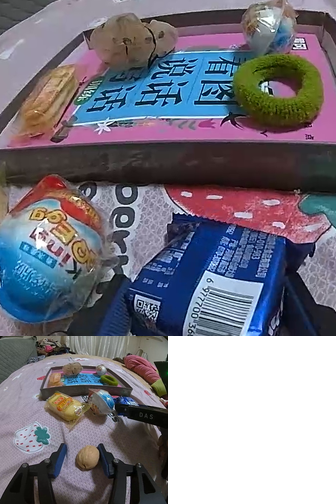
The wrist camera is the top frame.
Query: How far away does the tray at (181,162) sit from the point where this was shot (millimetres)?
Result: Maybe 169 mm.
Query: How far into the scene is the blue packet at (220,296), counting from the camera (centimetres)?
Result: I'd estimate 9.3 cm.
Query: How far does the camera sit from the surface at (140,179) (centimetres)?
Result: Roughly 18.8 cm.
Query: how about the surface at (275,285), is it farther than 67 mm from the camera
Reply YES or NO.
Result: YES
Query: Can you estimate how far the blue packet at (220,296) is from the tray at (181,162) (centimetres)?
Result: About 9.0 cm apart.
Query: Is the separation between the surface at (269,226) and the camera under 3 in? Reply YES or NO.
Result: NO
